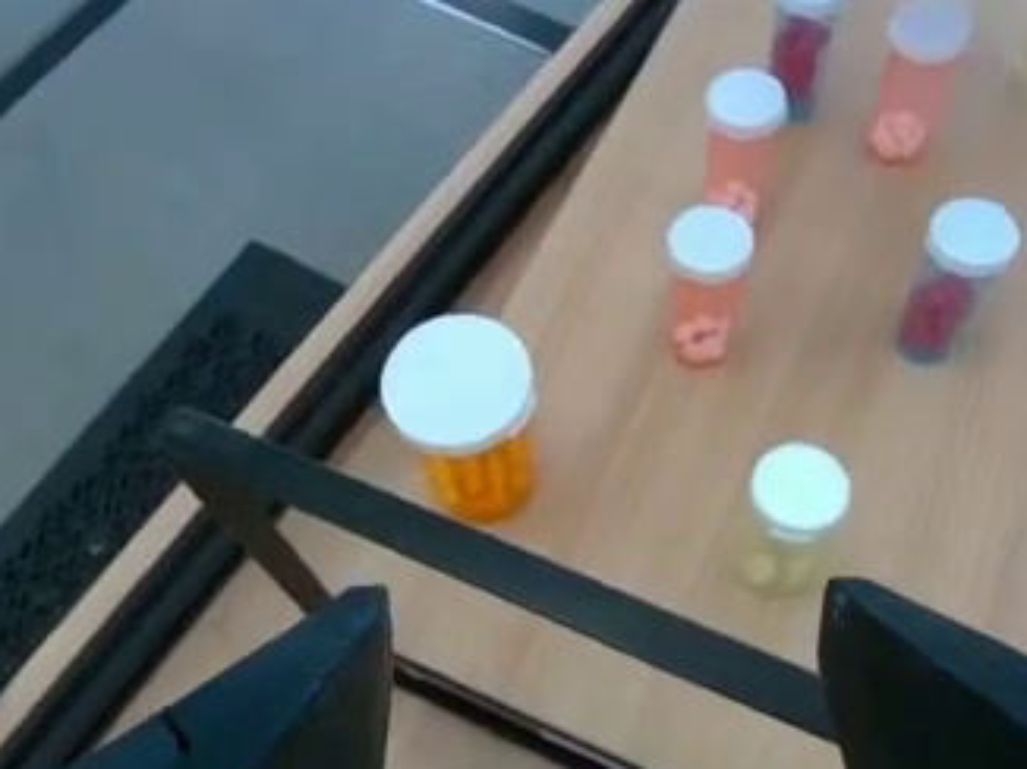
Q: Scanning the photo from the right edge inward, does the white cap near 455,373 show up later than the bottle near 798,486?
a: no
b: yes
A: b: yes
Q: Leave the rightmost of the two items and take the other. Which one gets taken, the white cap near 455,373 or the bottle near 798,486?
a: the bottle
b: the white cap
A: b: the white cap
